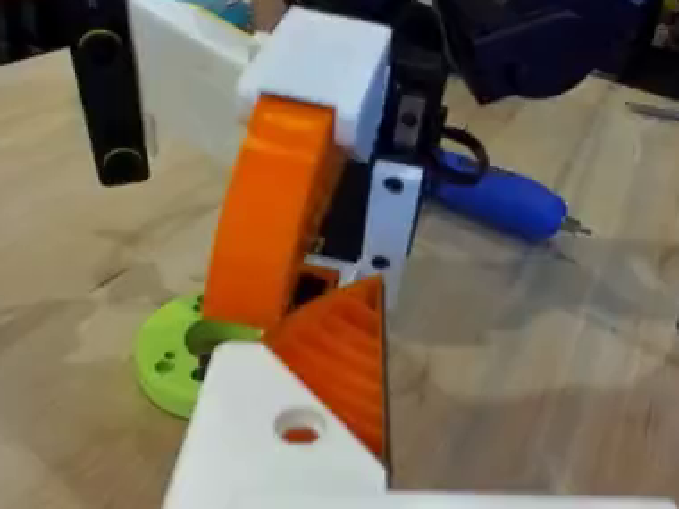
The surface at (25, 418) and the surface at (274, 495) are 26.5 centimeters apart.
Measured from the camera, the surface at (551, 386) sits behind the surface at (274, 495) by 28.2 centimeters.
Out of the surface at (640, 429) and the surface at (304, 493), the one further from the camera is the surface at (640, 429).
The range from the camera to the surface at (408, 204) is 24.1 centimeters.
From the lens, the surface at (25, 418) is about 31.4 centimeters away.
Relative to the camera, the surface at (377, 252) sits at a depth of 25.2 centimeters.
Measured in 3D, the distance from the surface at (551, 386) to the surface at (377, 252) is 18.2 centimeters.
